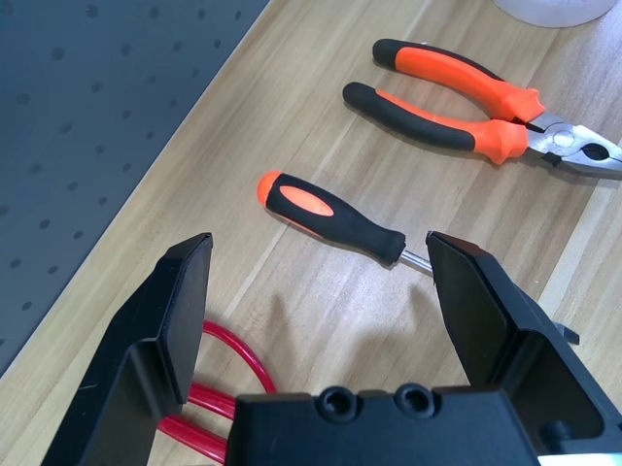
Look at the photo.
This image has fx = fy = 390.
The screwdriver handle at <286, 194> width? ~2.2 cm.
